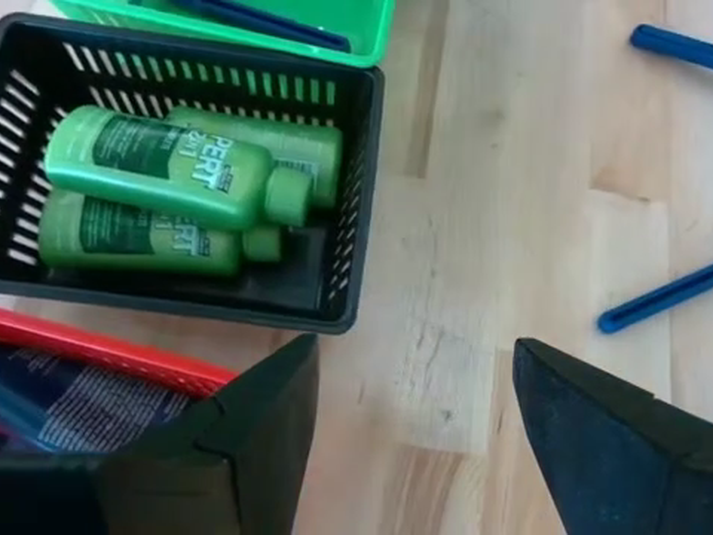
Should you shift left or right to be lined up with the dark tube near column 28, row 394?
Left, as far as I can tell.
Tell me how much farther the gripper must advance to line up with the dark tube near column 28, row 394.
Approximately 5 centimeters.
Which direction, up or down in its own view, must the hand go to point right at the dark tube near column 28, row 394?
Down from the camera's view.
